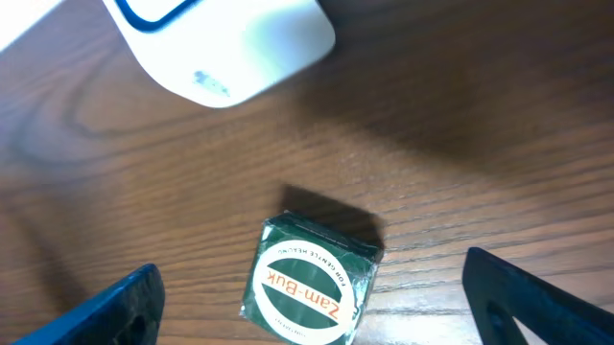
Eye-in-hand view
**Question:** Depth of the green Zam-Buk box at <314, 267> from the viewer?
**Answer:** 157 mm

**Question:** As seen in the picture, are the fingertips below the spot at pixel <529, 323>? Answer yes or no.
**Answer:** no

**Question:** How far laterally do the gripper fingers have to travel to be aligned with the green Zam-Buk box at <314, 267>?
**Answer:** 5 mm right

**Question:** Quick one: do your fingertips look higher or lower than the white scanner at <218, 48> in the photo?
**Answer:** lower

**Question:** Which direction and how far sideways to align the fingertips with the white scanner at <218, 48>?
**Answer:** 40 mm left

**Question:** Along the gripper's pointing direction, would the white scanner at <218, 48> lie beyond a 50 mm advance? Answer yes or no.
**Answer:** yes

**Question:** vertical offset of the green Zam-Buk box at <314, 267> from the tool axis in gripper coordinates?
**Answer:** 39 mm down

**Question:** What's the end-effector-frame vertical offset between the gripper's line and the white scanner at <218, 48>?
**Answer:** 63 mm up

